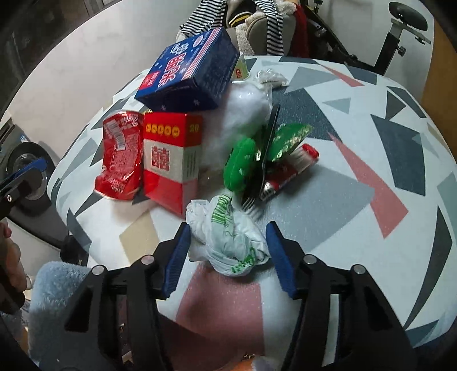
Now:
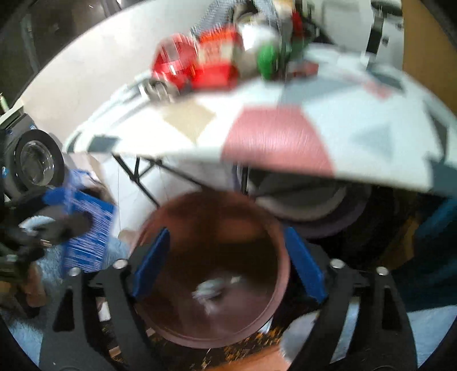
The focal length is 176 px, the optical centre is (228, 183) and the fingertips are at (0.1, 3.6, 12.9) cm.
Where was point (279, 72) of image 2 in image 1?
[256, 185]
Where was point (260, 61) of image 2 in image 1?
[227, 179]
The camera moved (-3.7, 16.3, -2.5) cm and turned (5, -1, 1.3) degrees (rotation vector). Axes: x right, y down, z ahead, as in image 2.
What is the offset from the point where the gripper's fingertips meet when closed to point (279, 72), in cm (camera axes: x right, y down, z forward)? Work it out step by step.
Same point in image 1: (256, 185)
Lens distortion: too large to triangulate
Depth by eye ≈ 18.1 cm
Right of the camera ≈ 6.3 cm
Down from the camera ≈ -13.7 cm
From the fingertips = (right, down, depth) - fingertips = (6.3, -13.7, 18.1) - (0.1, 3.6, 12.9) = (6.2, -17.3, 5.2) cm
Would closing now pinch that exact spot? no
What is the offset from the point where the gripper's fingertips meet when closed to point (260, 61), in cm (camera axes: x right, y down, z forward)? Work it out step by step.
Same point in image 1: (227, 179)
Lens distortion: too large to triangulate
Depth by eye ≈ 17.6 cm
Right of the camera ≈ 3.9 cm
Down from the camera ≈ -14.9 cm
From the fingertips = (right, down, depth) - fingertips = (3.9, -14.9, 17.6) - (0.1, 3.6, 12.9) = (3.8, -18.5, 4.7) cm
Would closing now pinch that exact spot? no
